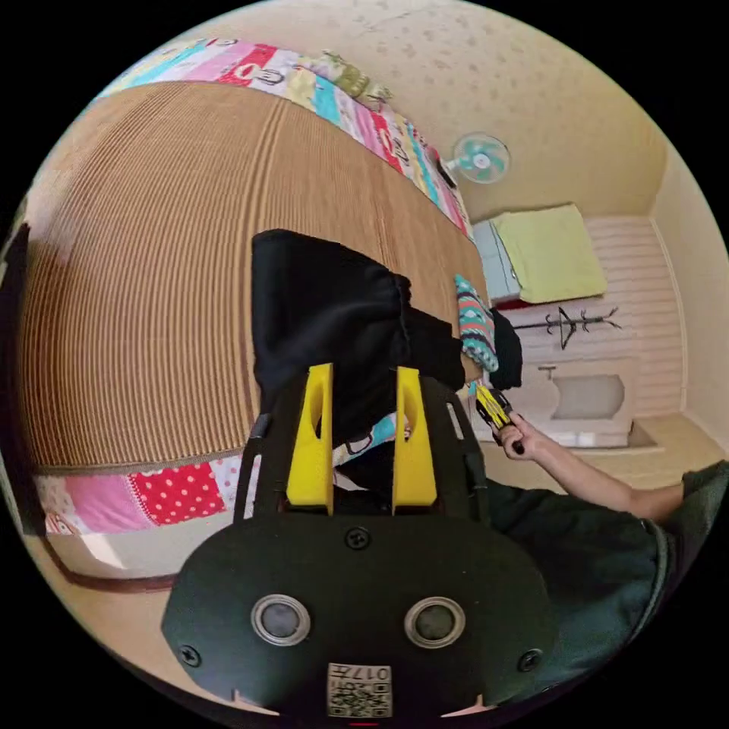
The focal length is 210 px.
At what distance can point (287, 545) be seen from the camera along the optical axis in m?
0.04

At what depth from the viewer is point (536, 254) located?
138.1 cm

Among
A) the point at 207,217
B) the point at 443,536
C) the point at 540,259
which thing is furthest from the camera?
the point at 540,259

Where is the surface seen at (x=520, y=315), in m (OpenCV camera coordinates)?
(1.501, -0.549, 1.737)

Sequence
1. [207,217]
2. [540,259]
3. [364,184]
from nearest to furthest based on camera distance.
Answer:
[207,217] → [364,184] → [540,259]

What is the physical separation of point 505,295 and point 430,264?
1.48 metres

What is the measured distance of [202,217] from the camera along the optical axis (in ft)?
0.61

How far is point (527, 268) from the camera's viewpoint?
1456 millimetres

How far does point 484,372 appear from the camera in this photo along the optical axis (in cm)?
83.2

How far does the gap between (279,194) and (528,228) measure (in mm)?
2222

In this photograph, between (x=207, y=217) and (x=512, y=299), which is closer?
(x=207, y=217)

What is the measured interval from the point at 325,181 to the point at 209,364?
41.3 centimetres

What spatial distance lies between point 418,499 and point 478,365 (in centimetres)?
84.7

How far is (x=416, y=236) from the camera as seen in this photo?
561mm

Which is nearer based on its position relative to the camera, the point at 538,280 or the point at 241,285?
the point at 241,285

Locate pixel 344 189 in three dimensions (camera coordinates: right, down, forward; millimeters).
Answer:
(-50, -401, 368)

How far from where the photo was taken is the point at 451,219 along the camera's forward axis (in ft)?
2.70

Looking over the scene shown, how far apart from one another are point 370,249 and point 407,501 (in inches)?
18.29

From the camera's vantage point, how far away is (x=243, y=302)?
239 millimetres

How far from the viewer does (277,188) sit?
260 mm

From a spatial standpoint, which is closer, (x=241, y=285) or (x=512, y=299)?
(x=241, y=285)

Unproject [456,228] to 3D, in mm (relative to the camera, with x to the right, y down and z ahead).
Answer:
(430, -694, 847)

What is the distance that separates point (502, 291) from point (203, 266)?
2091 mm
